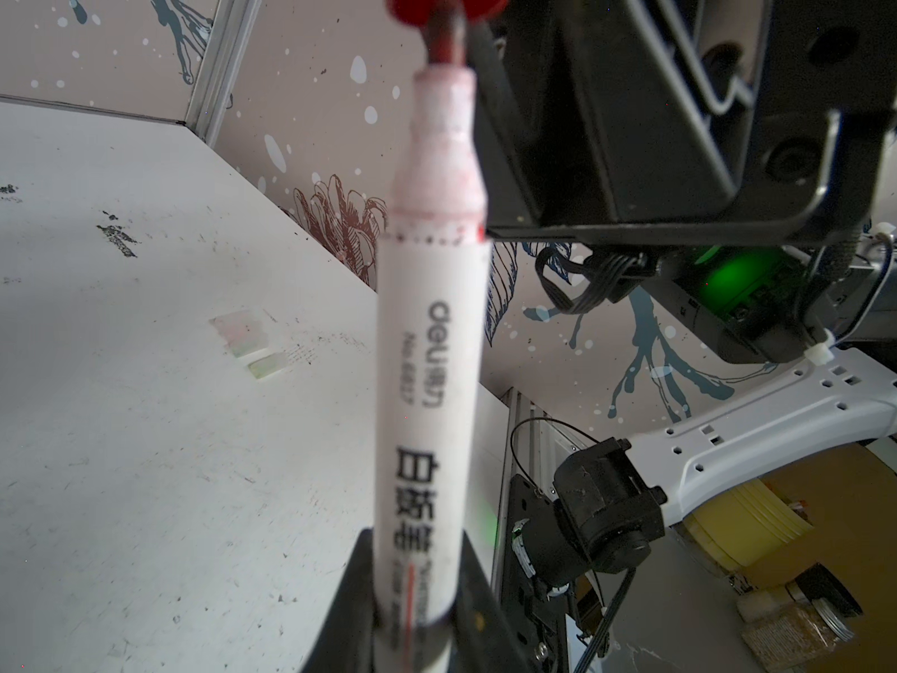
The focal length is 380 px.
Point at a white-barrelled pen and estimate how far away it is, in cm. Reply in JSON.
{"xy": [428, 360], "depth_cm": 5.0}
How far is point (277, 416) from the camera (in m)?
0.348
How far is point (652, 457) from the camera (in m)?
0.325
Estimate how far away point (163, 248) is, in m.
0.409
